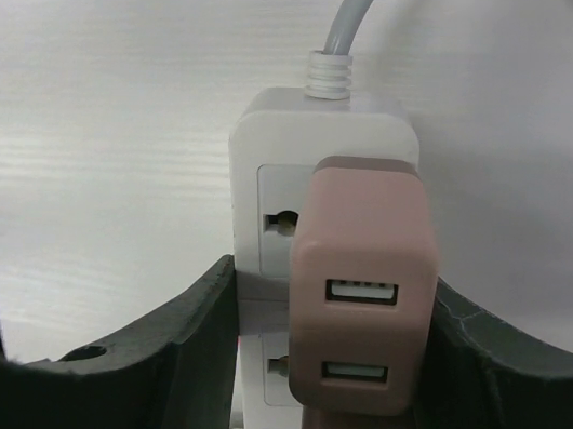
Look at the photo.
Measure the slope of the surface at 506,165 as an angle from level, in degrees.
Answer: 0
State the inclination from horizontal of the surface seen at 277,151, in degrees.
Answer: 11
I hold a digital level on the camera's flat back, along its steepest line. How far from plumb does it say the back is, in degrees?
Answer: 66
